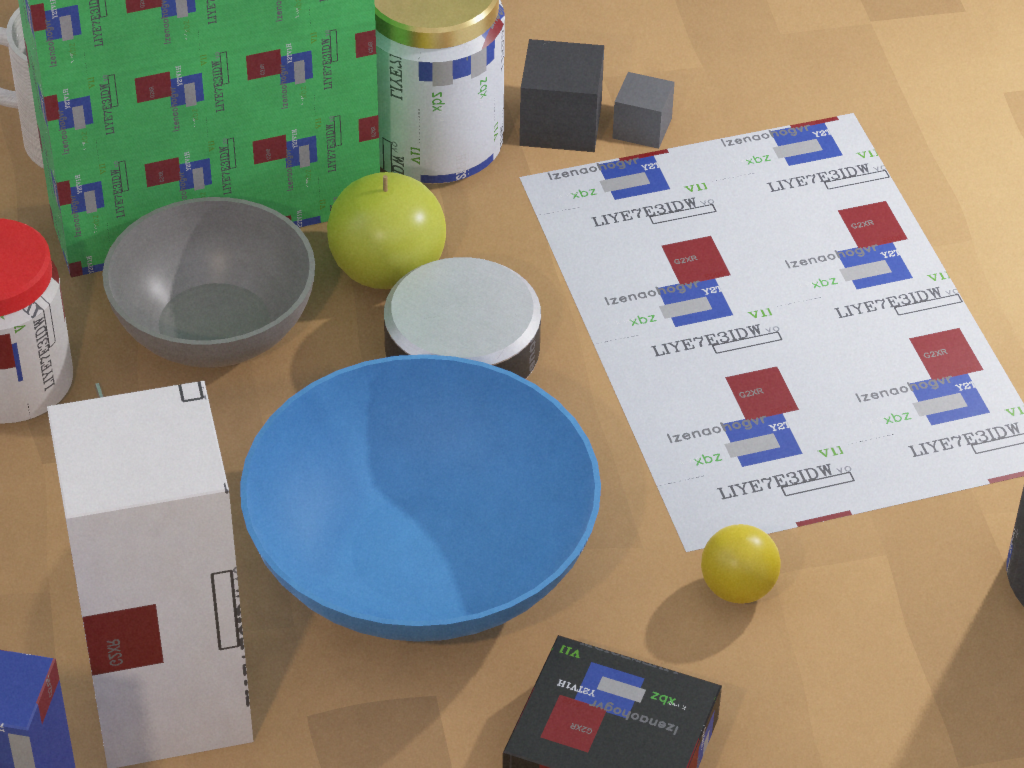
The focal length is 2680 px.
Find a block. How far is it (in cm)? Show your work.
Pixel: (643, 110)
Endpoints: (635, 143), (650, 77)
Size in the image = sqrt((650 - 635)^2 + (143 - 77)^2) = 68 px
True size ≈ 4.0 cm
Distance from the camera = focal length * true size / size in the image = 2680 * 4.0 / 68 = 157.6 cm
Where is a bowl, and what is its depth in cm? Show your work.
Pixel: (209, 280)
Endpoints: (103, 282), (312, 282)
Size in the image = 312 - 103 = 209 px
True size ≈ 11.2 cm
Distance from the camera = focal length * true size / size in the image = 2680 * 11.2 / 209 = 143.6 cm
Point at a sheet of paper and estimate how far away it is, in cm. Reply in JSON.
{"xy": [779, 329], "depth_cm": 148.6}
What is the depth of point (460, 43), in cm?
149.0
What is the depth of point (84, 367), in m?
1.459
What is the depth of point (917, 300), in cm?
150.3
